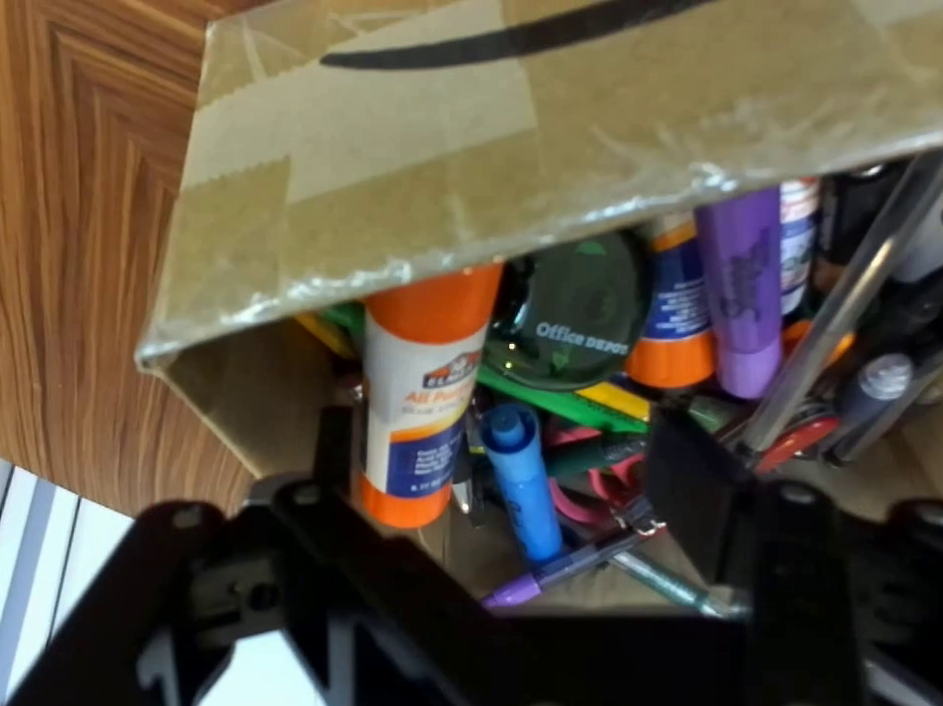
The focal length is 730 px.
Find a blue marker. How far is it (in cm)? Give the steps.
Pixel: (511, 427)
Edge pixels: (500, 488), (547, 479)
Apparent size = √((547 - 500)² + (488 - 479)²) = 48 px
Real size ≈ 1.6 cm
Distance from the camera = focal length · real size / apparent size = 730 · 1.6 / 48 = 24.3 cm
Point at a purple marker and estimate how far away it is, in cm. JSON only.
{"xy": [737, 222], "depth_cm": 15.6}
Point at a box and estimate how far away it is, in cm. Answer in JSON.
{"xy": [431, 136], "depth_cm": 13.3}
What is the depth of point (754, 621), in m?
0.083
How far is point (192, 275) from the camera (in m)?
0.134
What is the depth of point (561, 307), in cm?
18.0
